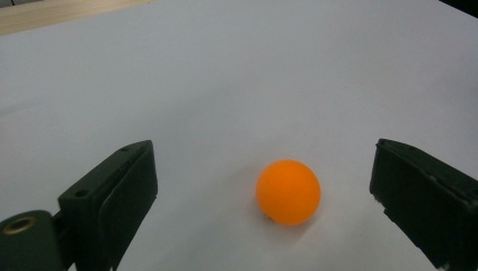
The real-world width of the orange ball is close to 4 cm.
